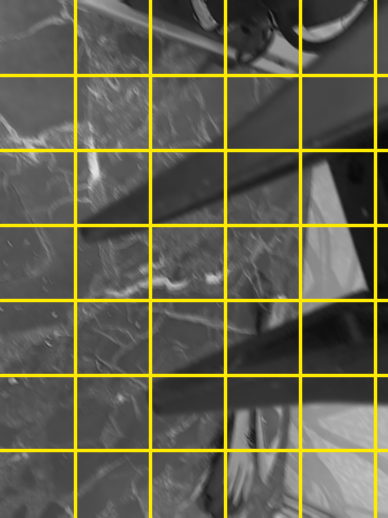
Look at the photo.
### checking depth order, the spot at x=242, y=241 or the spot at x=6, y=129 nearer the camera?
the spot at x=6, y=129

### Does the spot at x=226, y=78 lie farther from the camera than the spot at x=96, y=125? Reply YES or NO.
YES

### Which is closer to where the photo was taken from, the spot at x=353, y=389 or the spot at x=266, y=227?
the spot at x=353, y=389

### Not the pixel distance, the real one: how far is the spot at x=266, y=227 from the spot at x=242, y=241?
approximately 0.057 m

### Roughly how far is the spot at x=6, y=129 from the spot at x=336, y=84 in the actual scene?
approximately 0.292 m

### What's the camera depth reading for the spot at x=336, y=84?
approximately 0.078 m

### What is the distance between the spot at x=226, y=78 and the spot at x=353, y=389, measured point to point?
approximately 0.477 m

